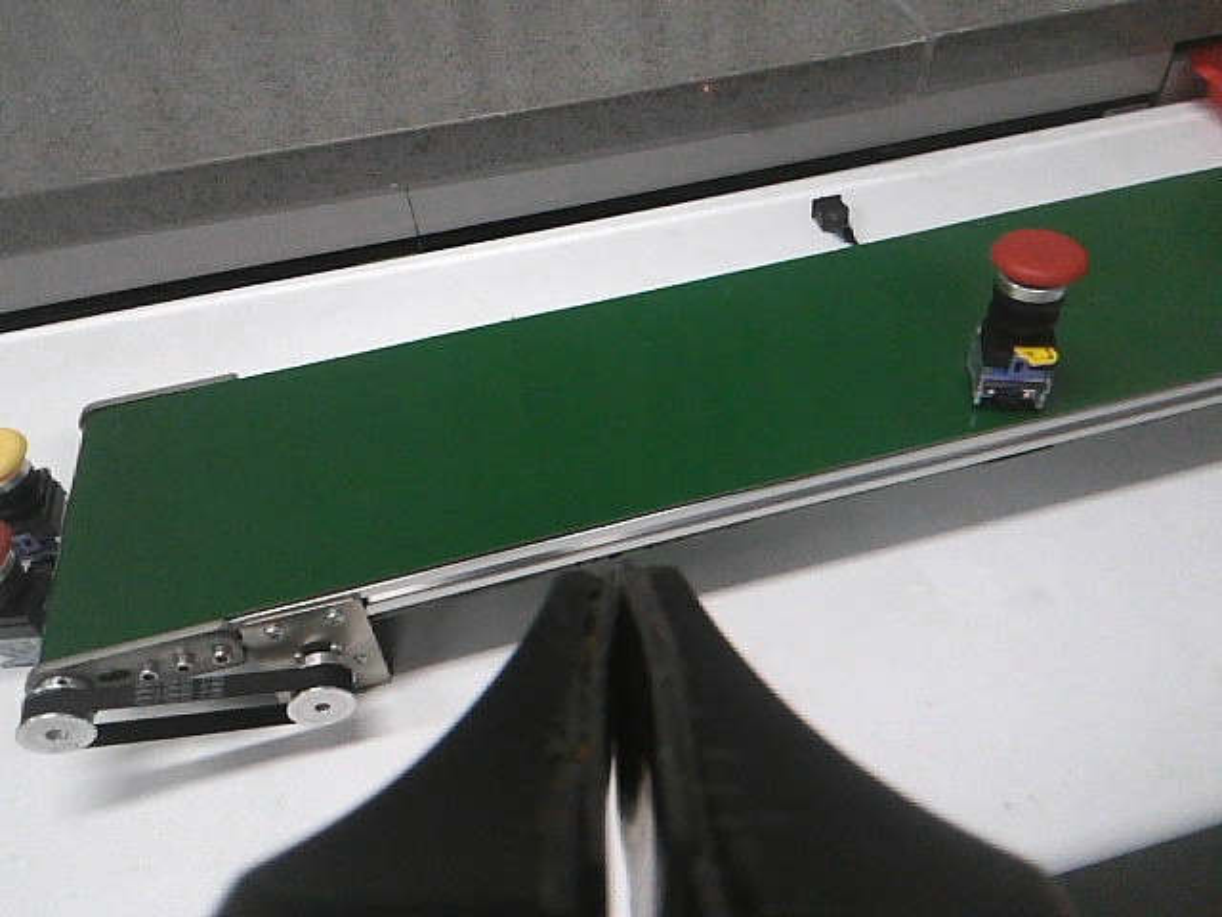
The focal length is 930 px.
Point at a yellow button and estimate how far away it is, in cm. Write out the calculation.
Pixel: (10, 461)
Opposite edges: (14, 428), (14, 480)
Size in pixels = 480 − 428 = 52 px
Physical size ≈ 2.7 cm
Distance = focal length × physical size ÷ size in pixels = 930 × 2.7 ÷ 52 = 48.3 cm
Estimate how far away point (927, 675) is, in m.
0.418
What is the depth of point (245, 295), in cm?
64.6
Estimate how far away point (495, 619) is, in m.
0.454
